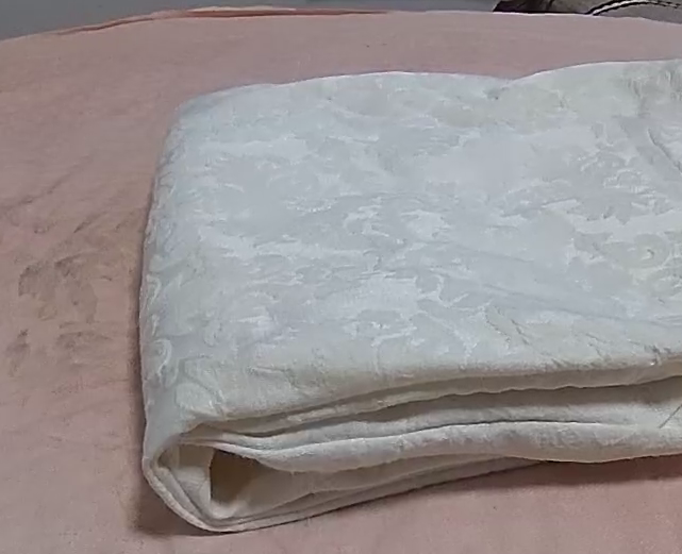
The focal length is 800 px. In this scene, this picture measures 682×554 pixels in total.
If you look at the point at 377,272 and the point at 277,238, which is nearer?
the point at 377,272

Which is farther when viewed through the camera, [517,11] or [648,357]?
[517,11]

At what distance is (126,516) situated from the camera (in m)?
0.18

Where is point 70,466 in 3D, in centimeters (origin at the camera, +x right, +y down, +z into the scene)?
(-7.2, 4.7, 19.6)

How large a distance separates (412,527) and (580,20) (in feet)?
1.97

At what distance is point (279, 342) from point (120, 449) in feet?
0.19

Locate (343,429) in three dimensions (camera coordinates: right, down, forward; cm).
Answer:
(0.0, 3.3, 16.9)

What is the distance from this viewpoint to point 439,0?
140.2 centimetres

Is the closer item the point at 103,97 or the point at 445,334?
the point at 445,334

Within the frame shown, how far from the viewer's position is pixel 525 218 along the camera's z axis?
26.7cm

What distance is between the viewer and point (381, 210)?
0.862 feet

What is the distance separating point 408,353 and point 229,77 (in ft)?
1.22

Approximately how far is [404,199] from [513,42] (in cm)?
35.7

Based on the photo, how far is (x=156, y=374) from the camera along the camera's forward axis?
0.19 m

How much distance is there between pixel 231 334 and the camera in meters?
0.18

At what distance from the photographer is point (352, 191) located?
273 millimetres

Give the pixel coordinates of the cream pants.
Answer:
[516,284]

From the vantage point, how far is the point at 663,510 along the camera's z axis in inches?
6.92
